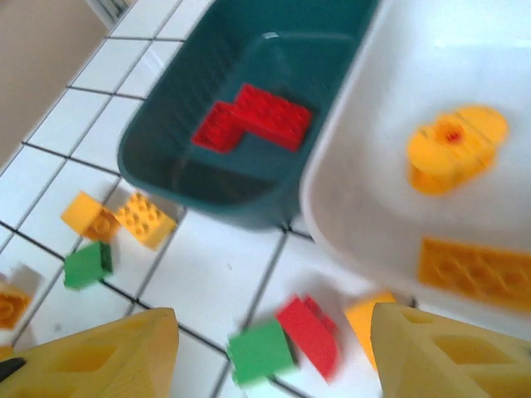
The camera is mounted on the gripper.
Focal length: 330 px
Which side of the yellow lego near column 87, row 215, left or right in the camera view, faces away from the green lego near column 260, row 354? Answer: Left.
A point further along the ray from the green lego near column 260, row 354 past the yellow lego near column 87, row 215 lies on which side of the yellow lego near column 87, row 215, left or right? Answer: Left.
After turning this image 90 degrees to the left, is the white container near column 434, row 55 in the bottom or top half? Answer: Top.
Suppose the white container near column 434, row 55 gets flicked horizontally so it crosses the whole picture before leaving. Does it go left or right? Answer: Left.
